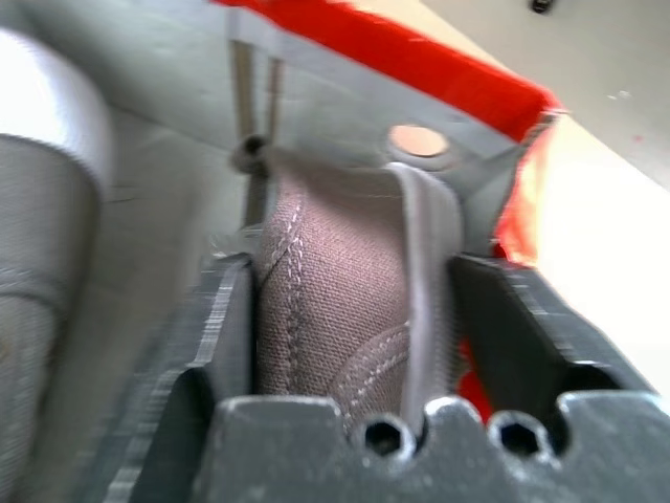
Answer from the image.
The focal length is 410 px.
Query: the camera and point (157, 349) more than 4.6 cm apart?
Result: yes
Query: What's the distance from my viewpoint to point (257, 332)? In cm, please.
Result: about 8.4 cm
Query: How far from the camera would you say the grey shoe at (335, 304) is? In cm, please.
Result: about 8.7 cm
